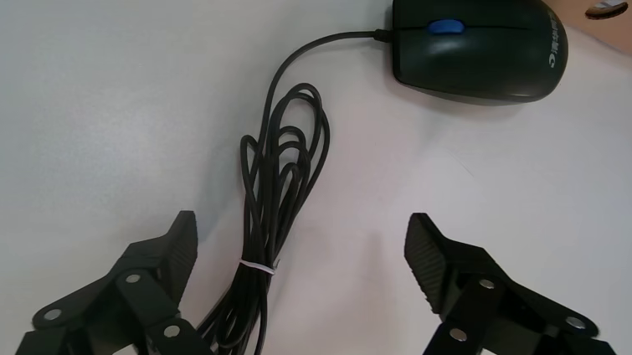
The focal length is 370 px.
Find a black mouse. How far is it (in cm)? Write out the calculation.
Position in the image: (473, 47)
Endpoints: (393, 51), (567, 51)
Span in the image = 567 - 393 = 174 px
Actual span ~ 8.9 cm
Depth = focal length * actual span / span in the image = 370 * 8.9 / 174 = 18.9 cm
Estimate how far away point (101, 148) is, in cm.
15.9
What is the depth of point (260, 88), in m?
0.174
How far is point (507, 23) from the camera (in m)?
0.178
